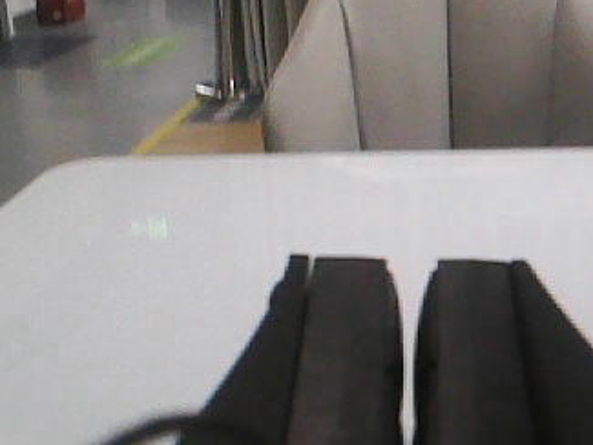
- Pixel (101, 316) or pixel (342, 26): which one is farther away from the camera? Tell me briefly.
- Seen from the camera, of pixel (101, 316) and pixel (342, 26) the further one is pixel (342, 26).
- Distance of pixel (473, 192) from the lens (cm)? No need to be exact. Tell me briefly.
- Pixel (473, 192) is at a depth of 76 centimetres.
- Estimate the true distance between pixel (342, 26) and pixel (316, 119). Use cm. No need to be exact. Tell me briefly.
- The distance separating pixel (342, 26) and pixel (316, 119) is roughly 13 centimetres.
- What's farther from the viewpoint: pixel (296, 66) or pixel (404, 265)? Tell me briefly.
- Between pixel (296, 66) and pixel (404, 265), the more distant from the lens is pixel (296, 66).
